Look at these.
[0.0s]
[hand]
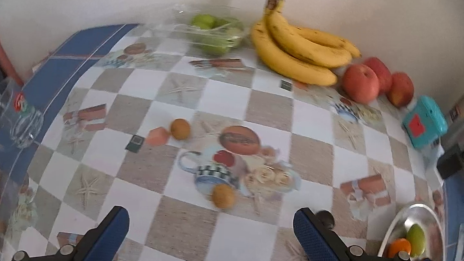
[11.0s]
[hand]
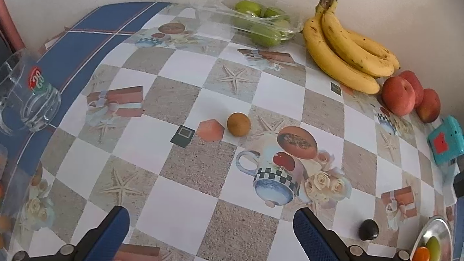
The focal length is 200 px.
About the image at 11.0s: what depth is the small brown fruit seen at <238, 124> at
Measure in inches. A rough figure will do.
8

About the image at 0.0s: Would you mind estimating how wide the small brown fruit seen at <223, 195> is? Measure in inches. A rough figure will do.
1

